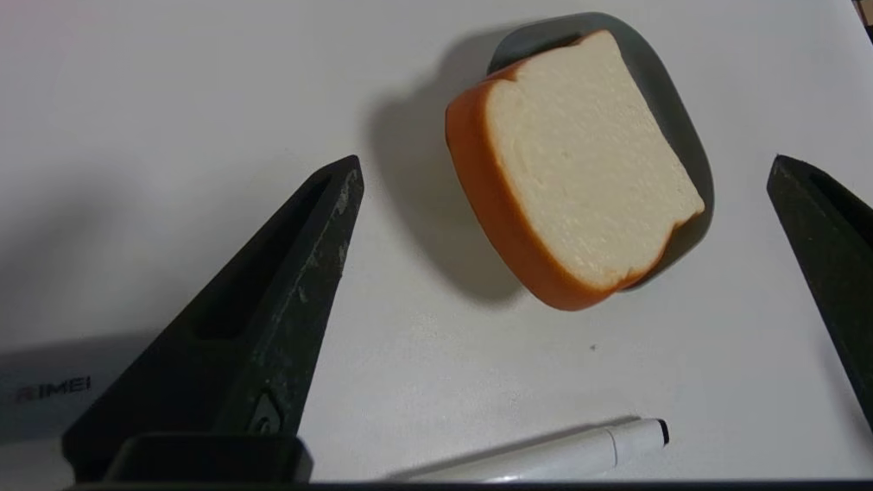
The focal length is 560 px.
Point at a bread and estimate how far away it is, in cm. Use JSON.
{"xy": [575, 182], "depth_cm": 21.6}
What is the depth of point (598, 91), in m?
0.255
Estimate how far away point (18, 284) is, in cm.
15.0
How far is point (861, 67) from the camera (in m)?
0.563
